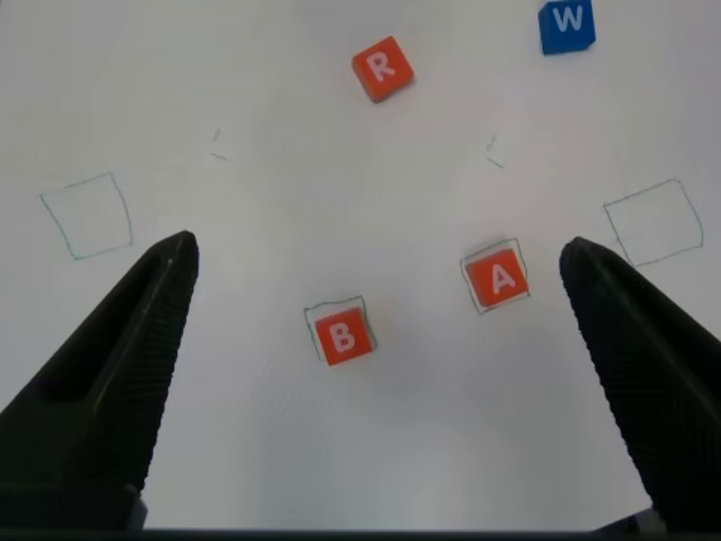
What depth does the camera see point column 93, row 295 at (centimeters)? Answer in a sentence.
From the viewpoint of this photo, point column 93, row 295 is 31.1 centimetres away.
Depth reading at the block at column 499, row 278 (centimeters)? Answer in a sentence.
The depth at the block at column 499, row 278 is 31.6 centimetres.
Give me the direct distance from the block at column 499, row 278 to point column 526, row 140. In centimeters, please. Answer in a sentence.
The block at column 499, row 278 and point column 526, row 140 sit about 9.8 centimetres from each other.
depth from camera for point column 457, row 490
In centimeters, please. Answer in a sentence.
Point column 457, row 490 lies at roughly 32.6 centimetres from the camera.
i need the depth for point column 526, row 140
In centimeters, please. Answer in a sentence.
The distance between the lens and point column 526, row 140 is 33.4 centimetres.
